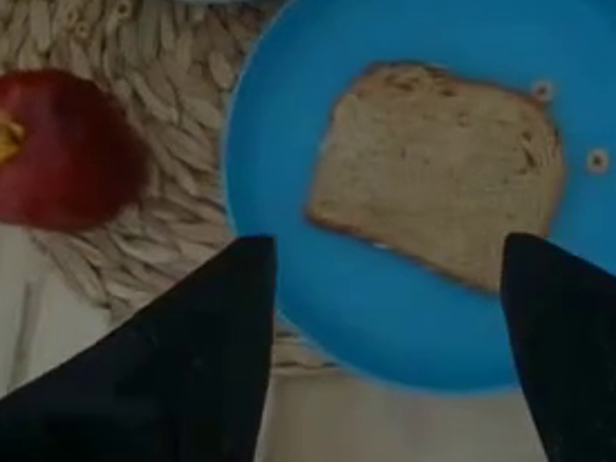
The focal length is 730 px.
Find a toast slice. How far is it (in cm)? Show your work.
Location: (440, 167)
Edge pixels: (325, 136), (554, 208)
Span in pixels = √((554 − 325)² + (208 − 136)²) = 240 px
True span ≈ 10.7 cm
Distance from the camera = focal length × true span ÷ span in pixels = 730 × 10.7 ÷ 240 = 32.5 cm
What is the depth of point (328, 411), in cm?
34.6
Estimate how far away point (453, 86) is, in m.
0.33
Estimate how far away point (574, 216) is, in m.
0.31
